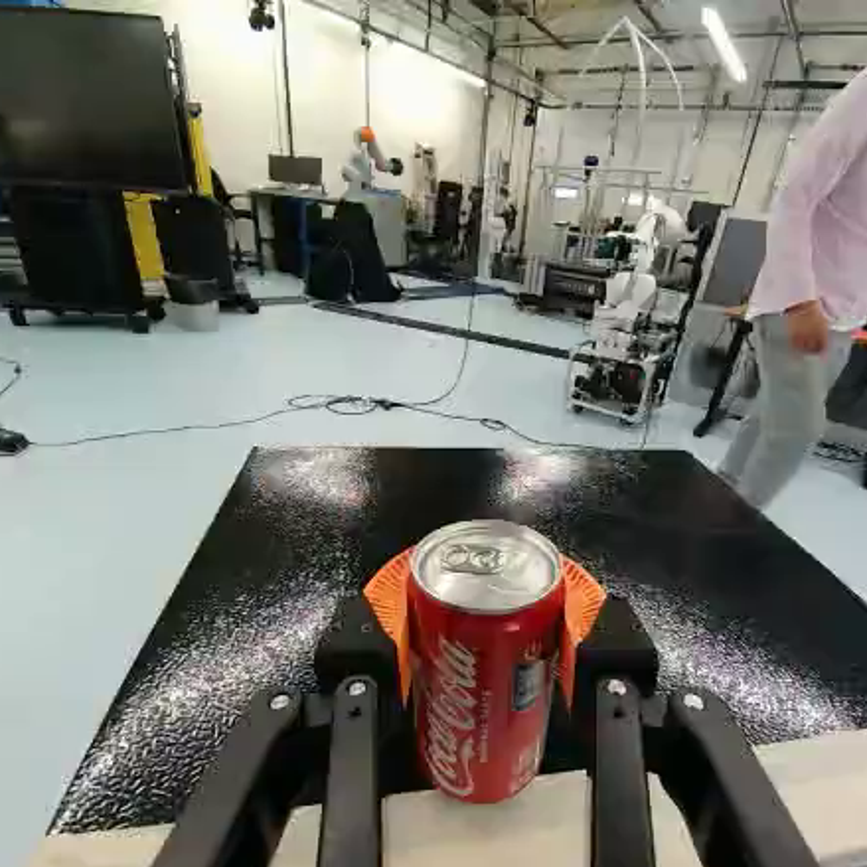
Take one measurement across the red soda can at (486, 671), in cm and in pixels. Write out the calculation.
True size ≈ 11.3 cm
Edges: (486, 522), (486, 802)
Size in the image = 802 - 522 = 280 px
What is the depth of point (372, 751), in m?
0.109
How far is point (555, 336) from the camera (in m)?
4.735
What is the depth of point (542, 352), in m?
4.182
